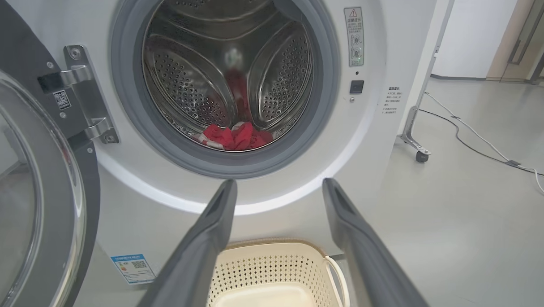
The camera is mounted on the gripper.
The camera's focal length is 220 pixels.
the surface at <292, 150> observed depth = 40 cm
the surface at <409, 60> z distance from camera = 33 cm
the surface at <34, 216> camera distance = 22 cm
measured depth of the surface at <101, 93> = 31 cm
